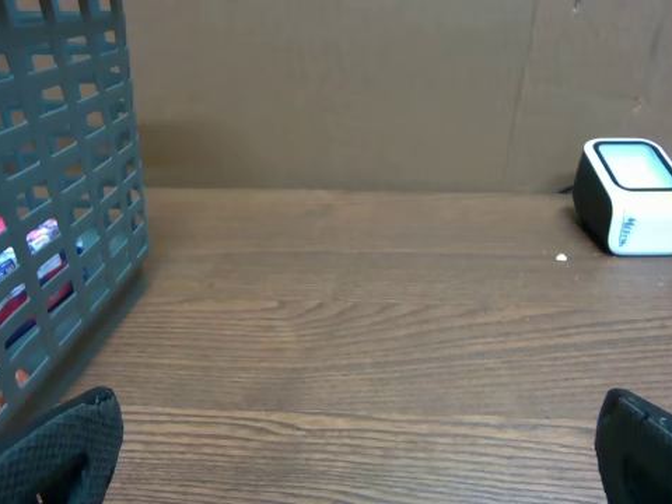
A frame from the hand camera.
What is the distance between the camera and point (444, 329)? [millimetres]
Looks like 373 millimetres.
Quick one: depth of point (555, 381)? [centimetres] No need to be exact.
Somewhere near 32 centimetres.
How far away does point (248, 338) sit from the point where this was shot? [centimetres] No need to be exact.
Depth: 37 centimetres.
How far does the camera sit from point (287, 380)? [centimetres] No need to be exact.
33 centimetres.
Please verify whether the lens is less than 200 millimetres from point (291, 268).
no
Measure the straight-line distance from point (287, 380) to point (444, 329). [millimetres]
Just about 135 millimetres.
